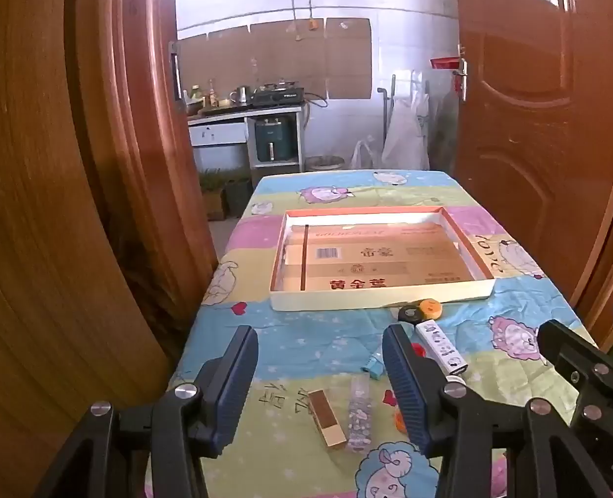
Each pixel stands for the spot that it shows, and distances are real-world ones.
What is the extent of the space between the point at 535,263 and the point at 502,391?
11.37 inches

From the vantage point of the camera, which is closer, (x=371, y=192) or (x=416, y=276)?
(x=416, y=276)

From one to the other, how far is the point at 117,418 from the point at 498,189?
1.11 m

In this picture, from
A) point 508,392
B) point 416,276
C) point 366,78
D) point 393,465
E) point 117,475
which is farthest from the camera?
point 366,78

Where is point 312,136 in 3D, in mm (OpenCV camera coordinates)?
(42, -846, 2173)

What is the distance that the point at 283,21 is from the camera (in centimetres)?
176.9

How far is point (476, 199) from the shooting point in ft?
3.41

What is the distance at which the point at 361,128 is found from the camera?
2140 millimetres

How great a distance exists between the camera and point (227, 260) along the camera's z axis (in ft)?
1.58

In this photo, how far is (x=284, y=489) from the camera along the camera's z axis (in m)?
0.19

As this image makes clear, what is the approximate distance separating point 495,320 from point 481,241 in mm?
205

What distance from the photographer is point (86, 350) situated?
0.19 m

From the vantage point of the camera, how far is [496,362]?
0.891ft

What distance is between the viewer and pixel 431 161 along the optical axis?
1.75 metres

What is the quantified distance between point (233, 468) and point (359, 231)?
421 mm

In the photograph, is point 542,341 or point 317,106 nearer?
point 542,341

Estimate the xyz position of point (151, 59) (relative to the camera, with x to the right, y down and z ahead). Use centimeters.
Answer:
(-18.0, -21.5, 26.0)

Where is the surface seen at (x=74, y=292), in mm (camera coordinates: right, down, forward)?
(-187, 34, 189)

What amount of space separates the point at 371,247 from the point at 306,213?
0.475 ft

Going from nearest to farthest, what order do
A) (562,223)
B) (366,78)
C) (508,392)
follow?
1. (508,392)
2. (562,223)
3. (366,78)

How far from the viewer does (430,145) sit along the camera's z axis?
5.603 ft

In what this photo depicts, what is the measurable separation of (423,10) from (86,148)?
246.8 centimetres
